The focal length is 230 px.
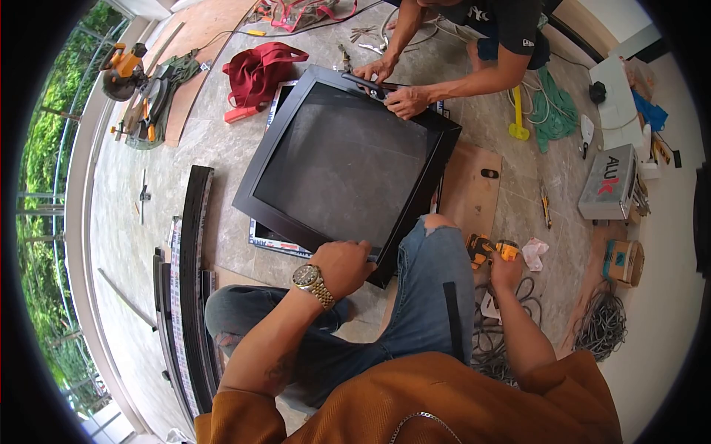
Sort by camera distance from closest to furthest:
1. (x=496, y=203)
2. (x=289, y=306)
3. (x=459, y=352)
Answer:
1. (x=289, y=306)
2. (x=459, y=352)
3. (x=496, y=203)

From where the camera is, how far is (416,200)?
0.634 m

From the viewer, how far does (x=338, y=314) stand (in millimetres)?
616

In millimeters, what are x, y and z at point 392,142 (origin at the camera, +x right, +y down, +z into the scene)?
(92, -267, 741)

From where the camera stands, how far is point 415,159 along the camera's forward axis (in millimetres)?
733

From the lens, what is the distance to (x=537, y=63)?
1.187 ft

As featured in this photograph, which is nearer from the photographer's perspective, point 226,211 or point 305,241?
point 305,241

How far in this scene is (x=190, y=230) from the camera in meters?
0.690

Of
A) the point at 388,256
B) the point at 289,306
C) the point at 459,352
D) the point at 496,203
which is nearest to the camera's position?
the point at 289,306

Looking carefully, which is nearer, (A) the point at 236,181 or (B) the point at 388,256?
(B) the point at 388,256

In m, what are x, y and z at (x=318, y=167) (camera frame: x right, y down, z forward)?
(-0.160, -0.182, 0.756)

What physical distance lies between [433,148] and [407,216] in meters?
0.222

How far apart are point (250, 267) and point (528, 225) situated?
3.575 ft

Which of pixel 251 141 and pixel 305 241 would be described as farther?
pixel 251 141

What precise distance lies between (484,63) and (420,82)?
293mm

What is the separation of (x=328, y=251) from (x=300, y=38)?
970mm

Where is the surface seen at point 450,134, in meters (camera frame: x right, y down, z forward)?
(0.257, -0.260, 0.617)

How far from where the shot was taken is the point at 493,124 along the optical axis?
2.380 feet

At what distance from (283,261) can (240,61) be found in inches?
31.36

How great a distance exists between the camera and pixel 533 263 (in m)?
0.706

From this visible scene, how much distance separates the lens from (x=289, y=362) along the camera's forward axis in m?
0.287

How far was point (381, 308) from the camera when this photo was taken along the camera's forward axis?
29.51 inches

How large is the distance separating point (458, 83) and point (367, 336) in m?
0.887
